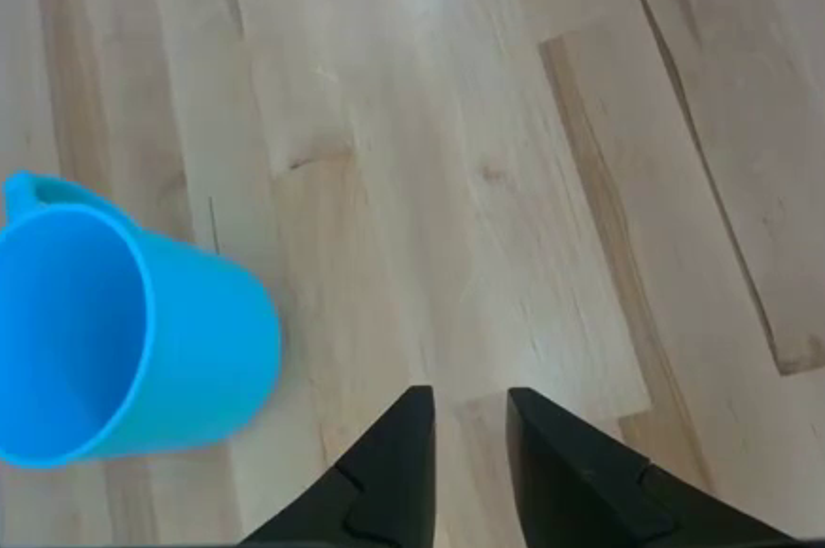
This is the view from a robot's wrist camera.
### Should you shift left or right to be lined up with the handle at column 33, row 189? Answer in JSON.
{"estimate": "left"}

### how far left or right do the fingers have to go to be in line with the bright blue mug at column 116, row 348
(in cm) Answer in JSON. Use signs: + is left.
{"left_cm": 14.4}

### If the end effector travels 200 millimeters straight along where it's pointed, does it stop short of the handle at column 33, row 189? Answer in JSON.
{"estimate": false}

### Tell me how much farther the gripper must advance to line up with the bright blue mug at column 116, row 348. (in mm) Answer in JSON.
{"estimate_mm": 145}

